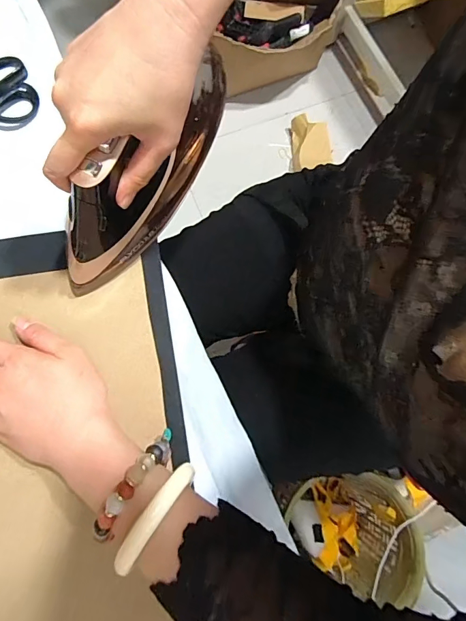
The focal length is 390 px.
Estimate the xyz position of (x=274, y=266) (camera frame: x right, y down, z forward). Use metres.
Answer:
(0.046, -0.062, 0.497)

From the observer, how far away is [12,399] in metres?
0.295

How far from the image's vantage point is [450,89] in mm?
204

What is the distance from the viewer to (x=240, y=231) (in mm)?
490

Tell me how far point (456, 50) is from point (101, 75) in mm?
190

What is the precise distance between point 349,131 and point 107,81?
1.199m

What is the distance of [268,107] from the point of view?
1.217 m

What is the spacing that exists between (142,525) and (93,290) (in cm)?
18.6

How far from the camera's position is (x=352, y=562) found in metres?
0.968

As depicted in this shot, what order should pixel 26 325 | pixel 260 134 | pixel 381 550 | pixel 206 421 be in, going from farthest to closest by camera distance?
pixel 260 134
pixel 381 550
pixel 206 421
pixel 26 325

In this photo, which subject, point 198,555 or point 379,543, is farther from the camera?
point 379,543

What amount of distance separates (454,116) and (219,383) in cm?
32.8

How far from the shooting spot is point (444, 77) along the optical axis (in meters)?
0.207

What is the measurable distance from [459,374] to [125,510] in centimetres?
21.7

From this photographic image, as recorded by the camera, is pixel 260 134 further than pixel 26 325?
Yes

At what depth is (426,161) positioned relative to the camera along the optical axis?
0.220 meters

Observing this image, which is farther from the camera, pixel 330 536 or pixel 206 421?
pixel 330 536

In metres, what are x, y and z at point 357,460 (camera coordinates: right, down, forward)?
(0.139, 0.167, 0.529)

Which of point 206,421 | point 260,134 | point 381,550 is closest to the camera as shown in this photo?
point 206,421

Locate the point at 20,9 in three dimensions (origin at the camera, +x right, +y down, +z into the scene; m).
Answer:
(-0.274, -0.389, 0.410)

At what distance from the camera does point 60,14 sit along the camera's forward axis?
1.128 metres

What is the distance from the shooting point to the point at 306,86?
1.232 meters

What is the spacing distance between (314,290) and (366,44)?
3.673 feet
